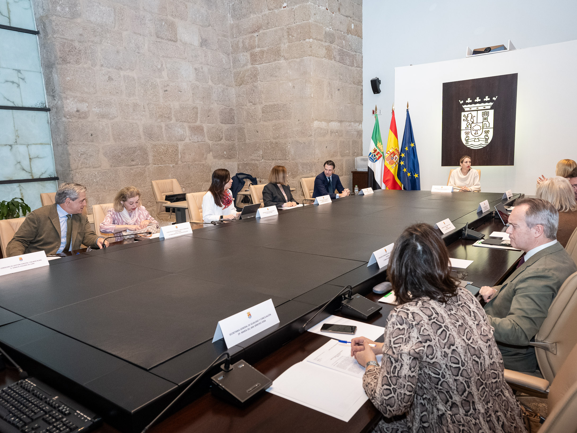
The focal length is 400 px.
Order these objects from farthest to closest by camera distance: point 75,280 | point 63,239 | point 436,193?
point 436,193
point 63,239
point 75,280

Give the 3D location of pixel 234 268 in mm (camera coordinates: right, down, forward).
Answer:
(-278, 269, 2078)

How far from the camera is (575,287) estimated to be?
1.39m

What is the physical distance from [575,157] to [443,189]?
6.37 ft

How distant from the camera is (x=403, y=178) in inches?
264

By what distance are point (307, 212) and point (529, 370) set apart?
8.30 feet

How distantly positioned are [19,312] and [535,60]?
251 inches

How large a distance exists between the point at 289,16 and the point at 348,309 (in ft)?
20.0

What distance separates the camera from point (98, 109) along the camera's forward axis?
18.2 feet

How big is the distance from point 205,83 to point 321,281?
19.5 feet

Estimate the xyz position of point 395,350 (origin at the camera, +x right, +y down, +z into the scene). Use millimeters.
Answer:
(266, 336, 989)

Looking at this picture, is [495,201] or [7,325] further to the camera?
[495,201]

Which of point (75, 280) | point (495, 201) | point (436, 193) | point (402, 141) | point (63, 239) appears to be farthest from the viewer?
point (402, 141)

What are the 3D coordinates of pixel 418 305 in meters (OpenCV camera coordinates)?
(0.34, 0.23, 1.04)

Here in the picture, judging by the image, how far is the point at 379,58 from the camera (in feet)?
24.2

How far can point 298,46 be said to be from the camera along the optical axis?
21.4 ft

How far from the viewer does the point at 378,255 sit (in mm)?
2014

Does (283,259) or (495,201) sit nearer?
(283,259)

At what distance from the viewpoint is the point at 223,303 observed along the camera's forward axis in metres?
1.60

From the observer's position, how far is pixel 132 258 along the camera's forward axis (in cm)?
238

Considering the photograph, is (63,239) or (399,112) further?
(399,112)

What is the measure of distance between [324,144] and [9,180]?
4597 mm

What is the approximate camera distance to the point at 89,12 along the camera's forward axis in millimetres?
5313
